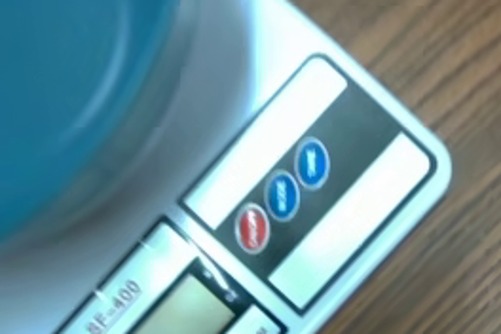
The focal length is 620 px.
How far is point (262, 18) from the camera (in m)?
0.201
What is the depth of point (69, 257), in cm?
20.1
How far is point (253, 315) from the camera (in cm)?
20.0
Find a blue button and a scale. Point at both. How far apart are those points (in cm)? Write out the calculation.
Blue button: at (312, 166), depth ≈ 20.0 cm
Scale: at (143, 317), depth ≈ 20.0 cm
Difference in the image plane ≈ 7.4 cm
Depth difference = 20.0 - 20.0 = 0.0 cm
Distance = √(difference in the image plane² + depth difference²) = √(7.4² + 0.0²) = 7.4 cm
